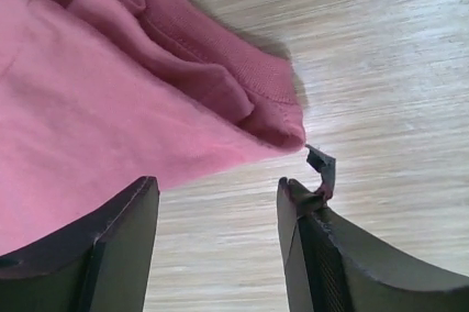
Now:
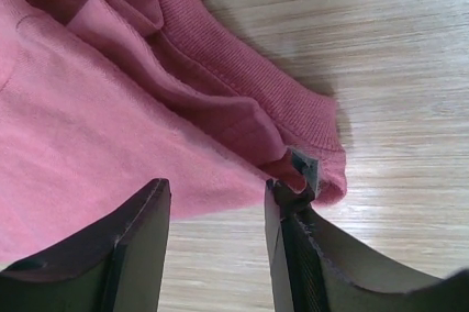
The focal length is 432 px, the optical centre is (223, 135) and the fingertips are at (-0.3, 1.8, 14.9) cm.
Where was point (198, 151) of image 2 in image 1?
[180, 115]
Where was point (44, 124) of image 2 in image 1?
[42, 105]
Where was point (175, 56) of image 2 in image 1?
[156, 35]
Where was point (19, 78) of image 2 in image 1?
[22, 59]
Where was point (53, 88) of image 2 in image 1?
[52, 67]
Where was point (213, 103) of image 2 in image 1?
[192, 69]
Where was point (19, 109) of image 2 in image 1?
[20, 90]
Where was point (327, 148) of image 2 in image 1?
[286, 102]
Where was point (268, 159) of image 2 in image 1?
[240, 117]
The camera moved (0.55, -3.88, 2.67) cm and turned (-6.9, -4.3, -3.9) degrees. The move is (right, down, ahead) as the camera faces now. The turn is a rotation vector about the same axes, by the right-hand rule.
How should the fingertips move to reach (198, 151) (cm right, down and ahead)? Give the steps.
Same point in image 1: (180, 115)
Lens distortion: small
Without the rotation = (180, 115) rotated by (6.9, 4.3, 3.9) degrees = (215, 61)
Shift in y = 61 - 151 = -90 px
Pixels from centre = 61 - 135 = -74 px
Depth = (focal length * move down - pixels from centre * move ahead) / shift = (432 * (-3.88) - (-74) * 2.67) / (-90) = (-1676.16 - (-197.58)) / (-90) = -1478.58 / (-90) = 16.4 cm
Right of the camera = (x - centre x) * depth / focal length = (198 - 223) * 16.4 / 432 = -0.9 cm
Down from the camera = (y - centre y) * depth / focal length = (151 - 135) * 16.4 / 432 = 0.6 cm
From the fingertips = (right, down, depth) - fingertips = (-0.9, 0.6, 16.4) - (-0.3, 1.8, 14.9) = (-0.6, -1.2, 1.5) cm
Between the fingers? no
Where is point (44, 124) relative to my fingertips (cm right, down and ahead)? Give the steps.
Same point in image 1: (42, 105)
Lens distortion: small
Without the rotation = (42, 105) rotated by (6.9, 4.3, 3.9) degrees = (80, 43)
Shift in y = 43 - 124 = -81 px
Pixels from centre = 43 - 135 = -92 px
Depth = (focal length * move down - pixels from centre * move ahead) / shift = (432 * (-3.88) - (-92) * 2.67) / (-81) = (-1676.16 - (-245.64)) / (-81) = -1430.52 / (-81) = 17.7 cm
Right of the camera = (x - centre x) * depth / focal length = (44 - 223) * 17.7 / 432 = -7.3 cm
Down from the camera = (y - centre y) * depth / focal length = (124 - 135) * 17.7 / 432 = -0.5 cm
From the fingertips = (right, down, depth) - fingertips = (-7.3, -0.5, 17.7) - (-0.3, 1.8, 14.9) = (-7.0, -2.3, 2.8) cm
Between the fingers? no
